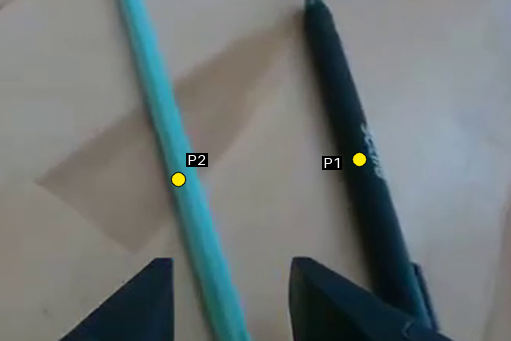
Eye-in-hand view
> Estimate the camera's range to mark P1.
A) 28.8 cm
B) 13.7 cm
B)
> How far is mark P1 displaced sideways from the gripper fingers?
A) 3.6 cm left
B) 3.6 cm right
B)
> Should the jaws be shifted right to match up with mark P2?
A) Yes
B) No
B)
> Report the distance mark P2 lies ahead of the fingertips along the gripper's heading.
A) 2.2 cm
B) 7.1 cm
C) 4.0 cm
A)
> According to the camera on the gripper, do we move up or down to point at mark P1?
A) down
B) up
B)
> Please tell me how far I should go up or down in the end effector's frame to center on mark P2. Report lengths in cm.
1.4 cm up
